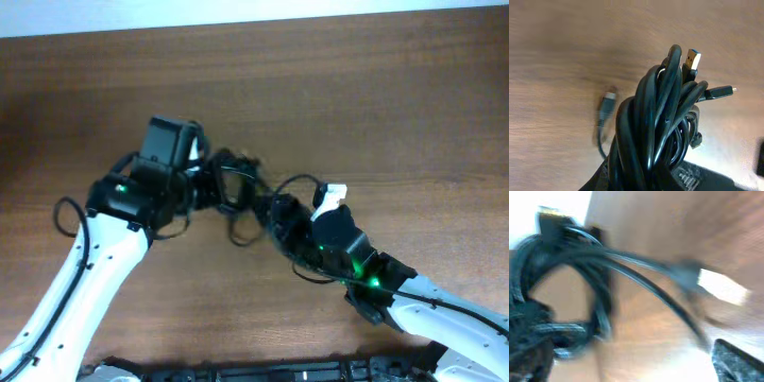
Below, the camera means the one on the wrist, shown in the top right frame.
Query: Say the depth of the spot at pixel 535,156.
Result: About 22.7 cm.
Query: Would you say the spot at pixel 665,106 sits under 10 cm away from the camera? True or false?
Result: true
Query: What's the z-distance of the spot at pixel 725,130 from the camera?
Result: Estimated at 36.8 cm.
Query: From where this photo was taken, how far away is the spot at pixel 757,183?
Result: Somewhere near 43.0 cm.
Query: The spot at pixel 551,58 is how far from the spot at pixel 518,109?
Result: Roughly 7.6 cm.
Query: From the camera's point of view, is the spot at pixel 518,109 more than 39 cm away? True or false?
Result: false
